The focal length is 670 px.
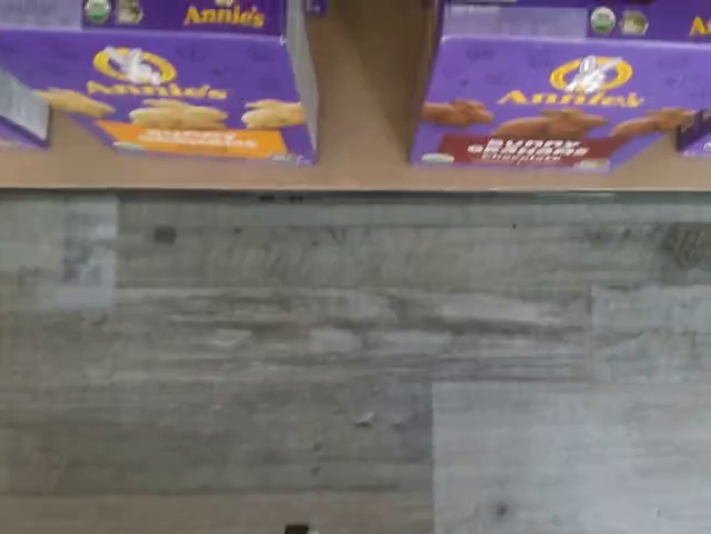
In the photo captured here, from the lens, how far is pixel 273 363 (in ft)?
1.711

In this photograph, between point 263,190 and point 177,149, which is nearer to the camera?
point 177,149

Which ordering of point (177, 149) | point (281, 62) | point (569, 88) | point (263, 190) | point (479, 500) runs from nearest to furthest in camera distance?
point (281, 62) → point (569, 88) → point (177, 149) → point (263, 190) → point (479, 500)

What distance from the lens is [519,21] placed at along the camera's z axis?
10.45 inches

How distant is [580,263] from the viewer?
529 mm

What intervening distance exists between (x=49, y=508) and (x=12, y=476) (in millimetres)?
38

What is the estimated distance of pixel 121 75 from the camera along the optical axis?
0.306 meters

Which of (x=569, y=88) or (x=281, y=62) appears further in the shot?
(x=569, y=88)

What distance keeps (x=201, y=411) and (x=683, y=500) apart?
1.234 ft

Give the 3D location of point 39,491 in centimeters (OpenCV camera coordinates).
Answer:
(-24.8, 16.1, 51.3)

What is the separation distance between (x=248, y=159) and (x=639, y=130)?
0.795 feet

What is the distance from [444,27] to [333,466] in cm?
35.3

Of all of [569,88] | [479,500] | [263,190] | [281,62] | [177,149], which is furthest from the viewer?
[479,500]

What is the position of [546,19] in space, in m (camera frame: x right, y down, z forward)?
(0.071, -0.102, 0.265)

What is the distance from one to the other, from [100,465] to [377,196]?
0.297 metres

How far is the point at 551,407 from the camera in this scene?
520 mm

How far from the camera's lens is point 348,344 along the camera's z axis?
52.3 cm

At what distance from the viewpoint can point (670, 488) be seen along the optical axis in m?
0.516

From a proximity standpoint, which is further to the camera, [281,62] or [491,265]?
[491,265]

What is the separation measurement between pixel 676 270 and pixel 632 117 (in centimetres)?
22.7

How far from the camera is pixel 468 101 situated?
33.3cm

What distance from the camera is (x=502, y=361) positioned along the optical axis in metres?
0.523

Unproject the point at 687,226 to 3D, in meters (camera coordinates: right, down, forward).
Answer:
(0.254, -0.042, 0.532)
